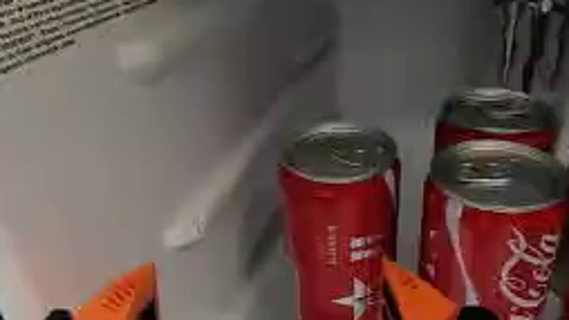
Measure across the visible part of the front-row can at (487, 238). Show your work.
Actual span ≈ 4.6 cm
Endpoints: (438, 228), (556, 253)
Span in the image = √((556 - 438)² + (253 - 228)²) = 121 px
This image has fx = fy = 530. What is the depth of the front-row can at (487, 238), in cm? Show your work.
Distance = focal length · actual span / span in the image = 530 · 4.6 / 121 = 20.1 cm
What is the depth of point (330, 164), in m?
0.238
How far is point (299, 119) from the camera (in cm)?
37.7
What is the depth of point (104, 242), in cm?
19.8
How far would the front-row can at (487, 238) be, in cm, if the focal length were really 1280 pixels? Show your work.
Distance = focal length · actual span / span in the image = 1280 · 4.6 / 121 = 48.7 cm
